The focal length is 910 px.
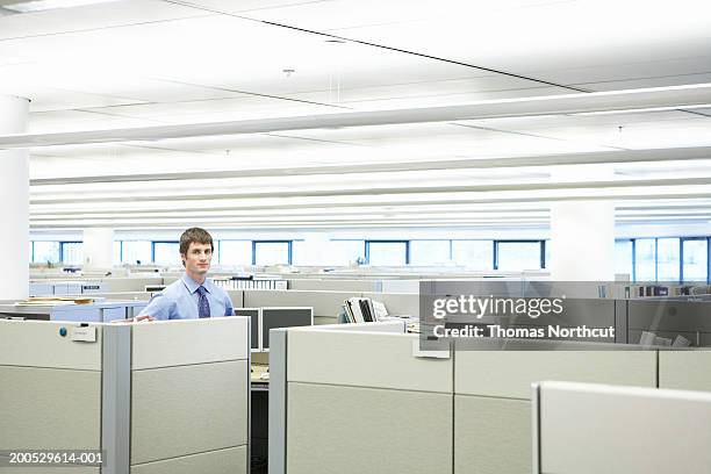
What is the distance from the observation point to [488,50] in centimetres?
498

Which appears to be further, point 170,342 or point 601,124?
point 601,124

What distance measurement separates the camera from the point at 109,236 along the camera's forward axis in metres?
20.3

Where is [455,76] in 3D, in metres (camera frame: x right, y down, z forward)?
(0.63, -1.01, 5.70)

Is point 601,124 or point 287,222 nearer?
point 601,124

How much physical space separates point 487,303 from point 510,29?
6.55ft

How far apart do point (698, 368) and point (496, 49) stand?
8.86 ft

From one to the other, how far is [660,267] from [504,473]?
60.1 ft

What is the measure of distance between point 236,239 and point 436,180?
1516cm

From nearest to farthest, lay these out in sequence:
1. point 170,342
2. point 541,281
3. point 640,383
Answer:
point 640,383
point 170,342
point 541,281

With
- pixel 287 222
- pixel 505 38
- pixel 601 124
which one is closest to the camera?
pixel 505 38

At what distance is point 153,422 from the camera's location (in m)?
3.89

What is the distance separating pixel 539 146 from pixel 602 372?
6355mm

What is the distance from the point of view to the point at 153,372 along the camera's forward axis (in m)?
3.90

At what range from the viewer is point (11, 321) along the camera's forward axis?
399 cm

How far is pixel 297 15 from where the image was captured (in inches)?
166

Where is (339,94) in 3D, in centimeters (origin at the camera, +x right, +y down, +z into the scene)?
(-11, -98, 624)

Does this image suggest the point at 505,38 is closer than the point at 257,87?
Yes

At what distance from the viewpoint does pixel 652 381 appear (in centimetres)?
271

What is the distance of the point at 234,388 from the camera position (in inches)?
166

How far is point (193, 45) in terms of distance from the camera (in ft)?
15.9

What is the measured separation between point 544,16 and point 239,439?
8.01 feet

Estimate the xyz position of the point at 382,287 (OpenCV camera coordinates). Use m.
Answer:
(0.25, 0.47, 8.44)
